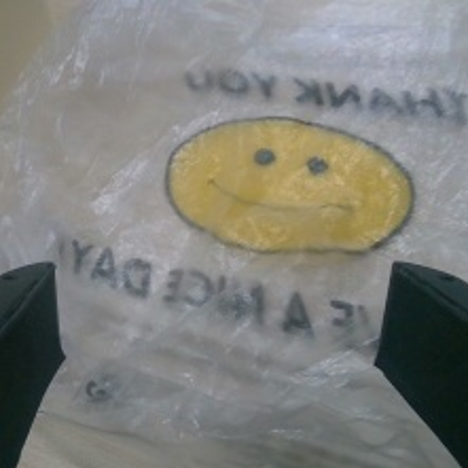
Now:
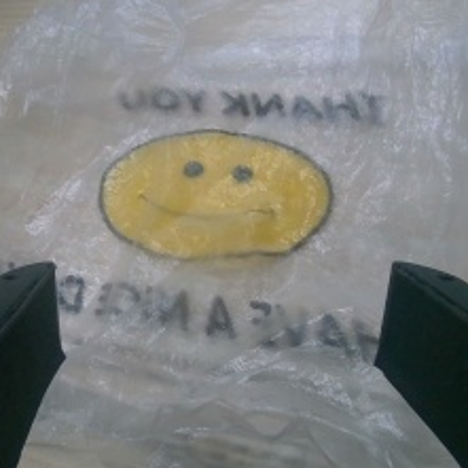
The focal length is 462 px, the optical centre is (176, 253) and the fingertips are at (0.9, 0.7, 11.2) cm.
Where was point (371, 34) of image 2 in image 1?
[466, 28]
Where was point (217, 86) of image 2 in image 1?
[292, 72]
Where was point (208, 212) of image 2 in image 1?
[282, 204]
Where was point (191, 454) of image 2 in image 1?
[266, 453]
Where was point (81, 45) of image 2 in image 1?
[160, 18]
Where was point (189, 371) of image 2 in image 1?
[272, 369]
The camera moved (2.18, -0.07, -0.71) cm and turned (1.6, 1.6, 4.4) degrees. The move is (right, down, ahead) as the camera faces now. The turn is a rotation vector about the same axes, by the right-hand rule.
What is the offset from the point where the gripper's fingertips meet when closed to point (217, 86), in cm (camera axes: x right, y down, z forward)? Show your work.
Match in image 1: (292, 72)
Lens distortion: small
With the camera's turn undone = (292, 72) rotated by (-1.6, -1.6, -4.4) degrees = (264, 80)
Shift in x = 264 − 217 = 47 px
Pixels from centre = 264 − 176 = 88 px
Depth = (focal length × move right − pixels from centre × move ahead) / shift = (462 × 2.18 − 88 × (-0.71)) / 47 = (1007.16 − (-62.48)) / 47 = 1069.64 / 47 = 22.8 cm
Right of the camera = (x − centre x) × depth / focal length = (217 − 176) × 22.8 / 462 = 2.0 cm
Down from the camera = (y − centre y) × depth / focal length = (86 − 253) × 22.8 / 462 = -8.2 cm
From the fingertips = (right, down, depth) − fingertips = (2.0, -8.2, 22.8) − (0.9, 0.7, 11.2) = (1.1, -8.9, 11.6) cm
Between the fingers? no
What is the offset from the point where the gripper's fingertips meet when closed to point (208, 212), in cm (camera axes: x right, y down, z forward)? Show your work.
Match in image 1: (282, 204)
Lens distortion: small
With the camera's turn undone = (282, 204) rotated by (-1.6, -1.6, -4.4) degrees = (265, 210)
Shift in x = 265 − 208 = 57 px
Pixels from centre = 265 − 176 = 89 px
Depth = (focal length × move right − pixels from centre × move ahead) / shift = (462 × 2.18 − 89 × (-0.71)) / 57 = (1007.16 − (-63.19)) / 57 = 1070.35 / 57 = 18.8 cm
Right of the camera = (x − centre x) × depth / focal length = (208 − 176) × 18.8 / 462 = 1.3 cm
Down from the camera = (y − centre y) × depth / focal length = (212 − 253) × 18.8 / 462 = -1.7 cm
From the fingertips = (right, down, depth) − fingertips = (1.3, -1.7, 18.8) − (0.9, 0.7, 11.2) = (0.4, -2.4, 7.6) cm
Between the fingers? no
